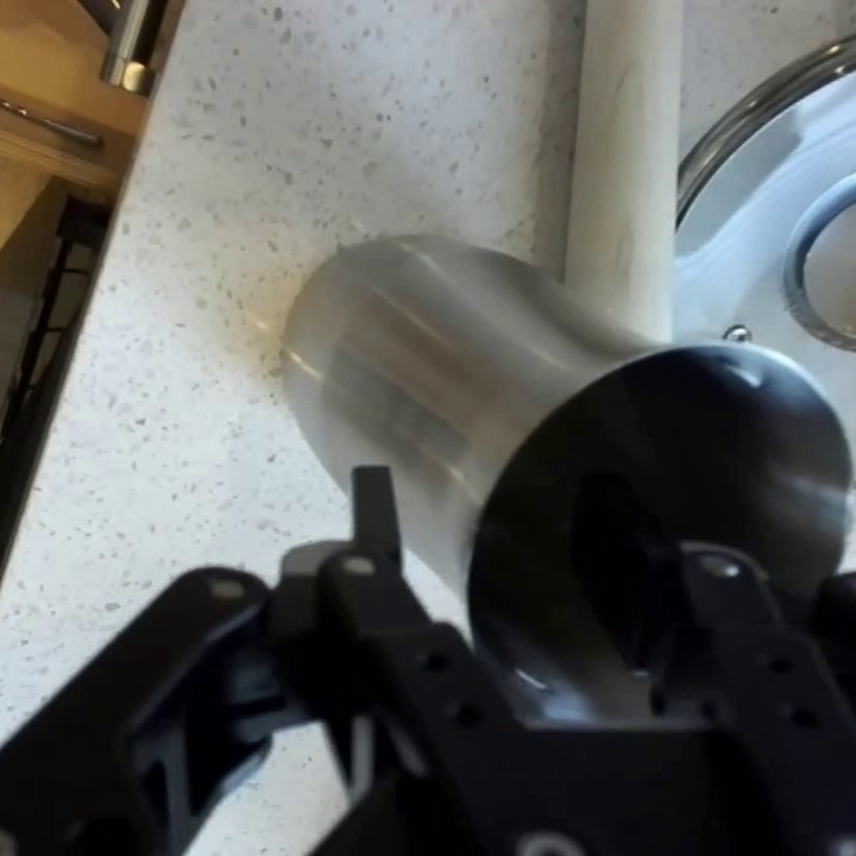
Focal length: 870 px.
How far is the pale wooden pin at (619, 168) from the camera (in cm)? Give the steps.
Real span ≈ 3.2 cm
Opposite edges: (573, 166), (677, 171)
Span in the image = √((677 − 573)² + (171 − 166)²) = 104 px
Depth = focal length × real span / span in the image = 870 × 3.2 / 104 = 26.8 cm
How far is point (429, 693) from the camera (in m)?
0.091
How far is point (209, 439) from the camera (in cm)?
29.7
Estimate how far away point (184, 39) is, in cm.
25.7
